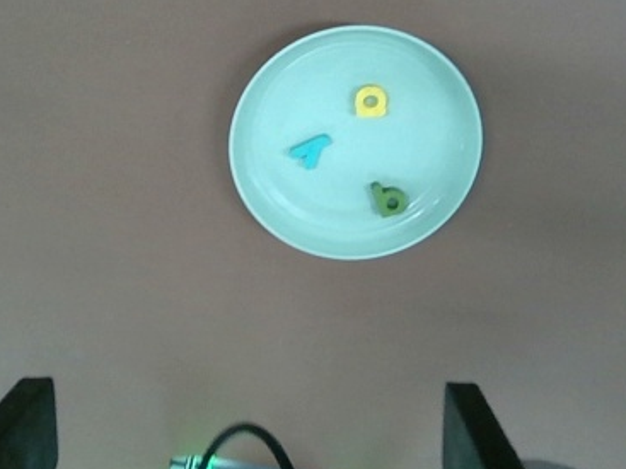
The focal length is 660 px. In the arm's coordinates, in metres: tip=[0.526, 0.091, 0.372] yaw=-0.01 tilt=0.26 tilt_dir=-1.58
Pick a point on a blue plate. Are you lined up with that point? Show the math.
Blue plate: at (307, 157)
Spot straight below the gripper: (279, 60)
Error right in the picture ≈ 0.022 m
Error up in the picture ≈ -0.085 m
Picture right, in the arm's axes = (cos(yaw), sin(yaw)) = (cos(-0.01), sin(-0.01)) = (1.000, -0.010)
Picture up, in the arm's axes = (-sin(yaw), cos(yaw)) = (0.010, 1.000)
Move = error right · picture right + error up · picture up = 0.022 · (1.000, -0.010) + (-0.085) · (0.010, 1.000) = (0.021, -0.085) m
New position = tip + move = (0.526, 0.091) + (0.021, -0.085) = (0.547, 0.006) m
Length of the move = √(0.021² + (-0.085)²) = 0.088 m
Lined up (within 0.02 m)? 0.088 ≥ 0.02, so no
